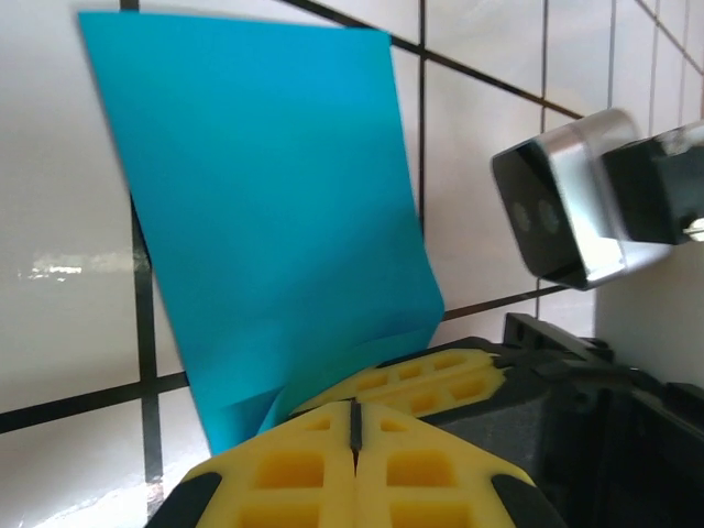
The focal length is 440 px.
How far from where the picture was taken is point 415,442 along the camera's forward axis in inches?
2.88

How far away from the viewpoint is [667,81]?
1.264 feet

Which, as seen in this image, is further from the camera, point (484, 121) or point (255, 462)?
point (484, 121)

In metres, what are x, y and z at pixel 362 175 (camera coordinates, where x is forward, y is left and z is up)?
(0.142, -0.004, 0.030)

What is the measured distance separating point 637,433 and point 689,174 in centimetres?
5.9

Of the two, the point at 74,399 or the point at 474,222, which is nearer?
the point at 74,399

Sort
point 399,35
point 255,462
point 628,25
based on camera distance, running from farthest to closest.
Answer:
point 628,25
point 399,35
point 255,462

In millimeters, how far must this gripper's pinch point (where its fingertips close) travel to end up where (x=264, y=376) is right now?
38

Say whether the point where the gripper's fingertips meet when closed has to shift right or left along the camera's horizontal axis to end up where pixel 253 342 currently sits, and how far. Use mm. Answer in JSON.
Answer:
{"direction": "left", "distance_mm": 28}

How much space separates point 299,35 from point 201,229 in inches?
2.45

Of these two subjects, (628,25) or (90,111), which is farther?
(628,25)

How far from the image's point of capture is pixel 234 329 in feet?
0.375

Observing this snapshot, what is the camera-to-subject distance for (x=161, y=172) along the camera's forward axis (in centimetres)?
9.9

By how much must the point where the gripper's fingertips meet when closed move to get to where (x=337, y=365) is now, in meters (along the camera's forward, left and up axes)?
(0.045, 0.006, 0.003)

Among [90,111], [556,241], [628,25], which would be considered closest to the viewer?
[90,111]

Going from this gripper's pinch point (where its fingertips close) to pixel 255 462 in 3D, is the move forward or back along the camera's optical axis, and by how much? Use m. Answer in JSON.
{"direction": "back", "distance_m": 0.026}

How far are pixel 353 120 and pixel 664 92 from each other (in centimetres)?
38.6

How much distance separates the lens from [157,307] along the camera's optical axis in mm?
101

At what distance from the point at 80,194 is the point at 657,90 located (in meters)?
0.441

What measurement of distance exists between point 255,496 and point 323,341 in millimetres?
77

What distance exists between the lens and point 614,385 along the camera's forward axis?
10.3cm

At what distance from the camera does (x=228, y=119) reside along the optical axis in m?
0.110

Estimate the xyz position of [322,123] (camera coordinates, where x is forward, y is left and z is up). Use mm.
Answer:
(130, 8, 43)

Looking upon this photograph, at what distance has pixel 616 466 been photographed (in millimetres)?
101

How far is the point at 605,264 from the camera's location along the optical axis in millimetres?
108

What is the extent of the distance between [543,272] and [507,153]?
0.121 feet

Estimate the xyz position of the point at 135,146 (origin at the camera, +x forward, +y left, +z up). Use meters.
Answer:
(0.095, 0.047, 0.026)
